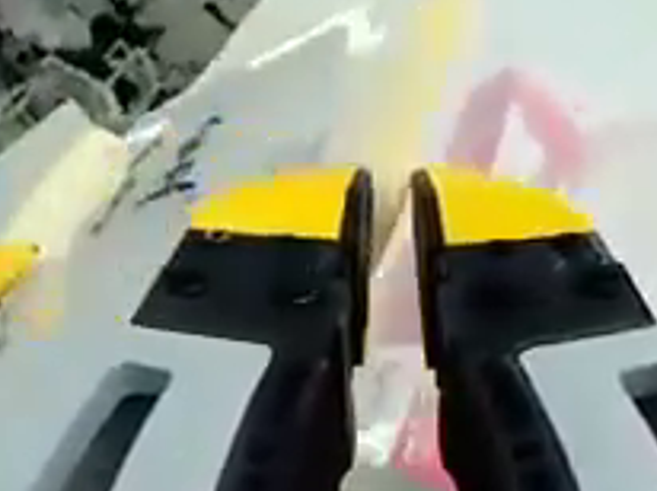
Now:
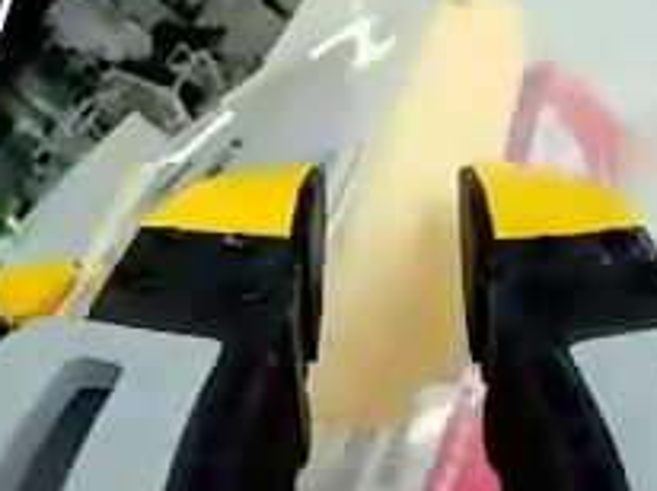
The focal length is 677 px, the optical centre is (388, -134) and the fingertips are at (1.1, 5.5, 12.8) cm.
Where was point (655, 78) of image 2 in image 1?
[617, 95]
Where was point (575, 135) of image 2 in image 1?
[539, 141]
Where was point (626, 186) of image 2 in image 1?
[581, 192]
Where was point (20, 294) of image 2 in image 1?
out of view
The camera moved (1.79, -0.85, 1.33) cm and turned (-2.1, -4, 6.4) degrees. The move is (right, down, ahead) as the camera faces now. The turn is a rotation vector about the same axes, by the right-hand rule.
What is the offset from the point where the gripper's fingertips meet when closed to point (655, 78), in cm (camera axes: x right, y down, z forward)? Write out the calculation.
Same point in image 1: (617, 95)
Lens distortion: large, but it mostly cancels out here
Corrected for the turn = (617, 95) rotated by (2.1, 4, -6.4) degrees = (691, 44)
Shift in x = 691 − 655 = 36 px
Pixels from centre = 691 − 388 = 303 px
Depth = (focal length × move right − pixels from centre × move ahead) / shift = (677 × 1.79 − 303 × 1.33) / 36 = (1211.83 − 402.99) / 36 = 808.84 / 36 = 22.5 cm
Right of the camera ≈ 9.7 cm
Down from the camera ≈ 7.7 cm
Offset = (right, down, depth) − fingertips = (9.7, 7.7, 22.5) − (1.1, 5.5, 12.8) = (8.6, 2.2, 9.7) cm
If I closed now, would that point be between the fingertips? no
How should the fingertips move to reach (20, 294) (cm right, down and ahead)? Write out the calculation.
Same point in image 1: out of view, so can't triangulate
Depth ≈ 23.4 cm
Right of the camera ≈ -17.2 cm
Down from the camera ≈ 20.0 cm
Offset = (right, down, depth) − fingertips = (-17.2, 20.0, 23.4) − (1.1, 5.5, 12.8) = (-18.3, 14.5, 10.6) cm
If I closed now, would that point be between the fingertips? no
